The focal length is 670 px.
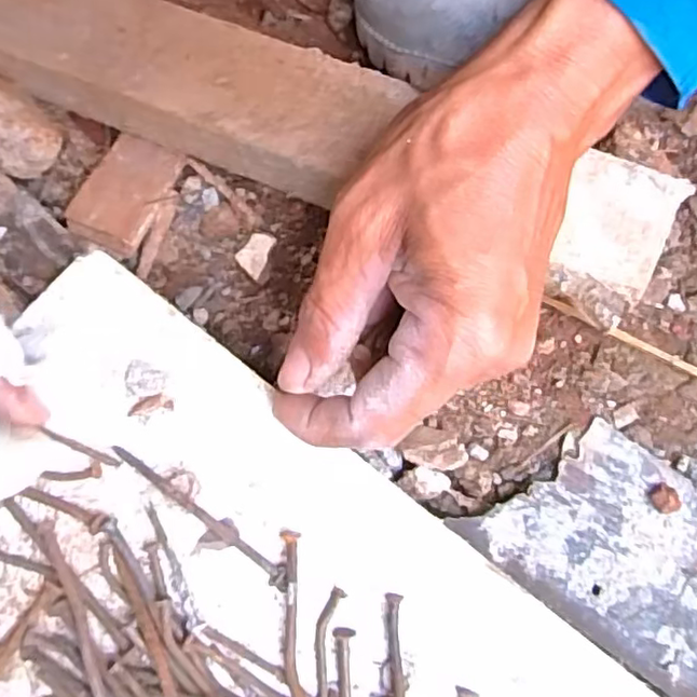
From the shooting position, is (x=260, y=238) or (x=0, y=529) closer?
(x=0, y=529)

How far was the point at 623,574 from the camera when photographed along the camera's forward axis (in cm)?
27.4

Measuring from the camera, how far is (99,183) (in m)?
0.318

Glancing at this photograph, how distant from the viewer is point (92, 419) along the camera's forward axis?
25.8 centimetres

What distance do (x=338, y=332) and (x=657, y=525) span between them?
6.64 inches

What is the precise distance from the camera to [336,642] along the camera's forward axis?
0.233m

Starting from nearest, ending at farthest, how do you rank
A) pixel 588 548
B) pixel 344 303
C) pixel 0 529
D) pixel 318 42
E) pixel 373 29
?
pixel 344 303 → pixel 0 529 → pixel 588 548 → pixel 373 29 → pixel 318 42

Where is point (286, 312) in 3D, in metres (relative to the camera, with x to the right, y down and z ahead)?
(-0.030, -0.017, 0.321)

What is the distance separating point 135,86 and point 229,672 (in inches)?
9.64

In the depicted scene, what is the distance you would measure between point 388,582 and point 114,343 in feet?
0.459

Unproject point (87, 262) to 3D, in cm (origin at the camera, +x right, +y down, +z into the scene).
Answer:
(-10.7, -3.5, 27.8)

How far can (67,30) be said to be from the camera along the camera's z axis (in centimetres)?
31.5

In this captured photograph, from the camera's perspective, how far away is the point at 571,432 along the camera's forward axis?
297 millimetres

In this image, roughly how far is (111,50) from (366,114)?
4.85 inches

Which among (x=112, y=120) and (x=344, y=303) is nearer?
(x=344, y=303)

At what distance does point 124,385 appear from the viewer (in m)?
0.262

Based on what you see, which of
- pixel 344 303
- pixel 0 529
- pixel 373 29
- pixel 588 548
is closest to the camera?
pixel 344 303

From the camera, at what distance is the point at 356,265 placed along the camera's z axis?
21.2 centimetres

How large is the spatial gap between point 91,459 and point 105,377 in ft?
0.106

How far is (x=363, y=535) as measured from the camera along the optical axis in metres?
0.246

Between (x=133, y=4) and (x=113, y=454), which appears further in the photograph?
(x=133, y=4)

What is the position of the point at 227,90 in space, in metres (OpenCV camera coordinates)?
(-0.054, -0.114, 0.297)

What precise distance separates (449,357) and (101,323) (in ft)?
0.489
